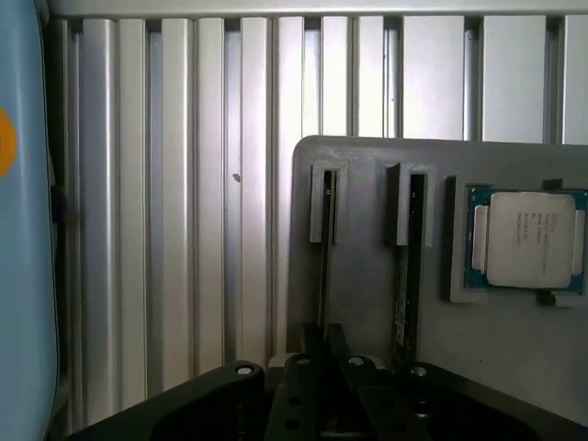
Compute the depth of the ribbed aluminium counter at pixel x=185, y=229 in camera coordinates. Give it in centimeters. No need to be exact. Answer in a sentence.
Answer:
The range from the camera to the ribbed aluminium counter at pixel x=185, y=229 is 18 cm.
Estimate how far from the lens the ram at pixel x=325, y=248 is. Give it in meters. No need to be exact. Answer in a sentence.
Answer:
From where the picture was taken, the ram at pixel x=325, y=248 is about 0.16 m away.
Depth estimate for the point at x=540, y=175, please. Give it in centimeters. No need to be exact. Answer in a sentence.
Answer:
The point at x=540, y=175 has a depth from the camera of 17 cm.
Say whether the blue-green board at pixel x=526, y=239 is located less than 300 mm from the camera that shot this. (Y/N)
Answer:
Y
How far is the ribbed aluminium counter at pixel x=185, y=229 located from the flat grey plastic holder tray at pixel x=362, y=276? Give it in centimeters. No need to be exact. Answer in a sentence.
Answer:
The distance separating the ribbed aluminium counter at pixel x=185, y=229 and the flat grey plastic holder tray at pixel x=362, y=276 is roughly 9 cm.
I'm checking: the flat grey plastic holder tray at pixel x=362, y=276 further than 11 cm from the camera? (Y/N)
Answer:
Y
